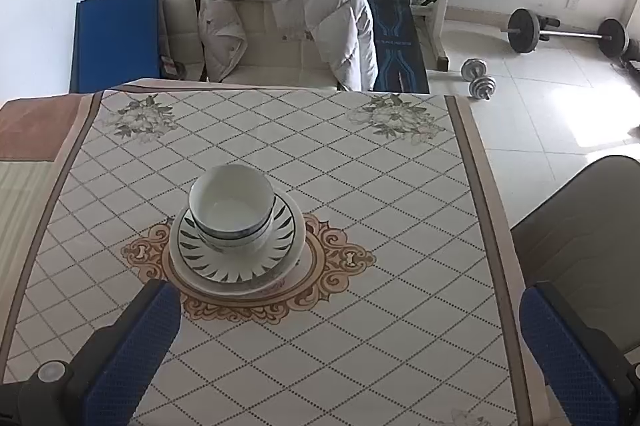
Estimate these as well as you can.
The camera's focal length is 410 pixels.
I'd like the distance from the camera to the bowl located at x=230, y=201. approx. 54.0 cm
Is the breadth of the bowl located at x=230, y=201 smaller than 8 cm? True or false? false
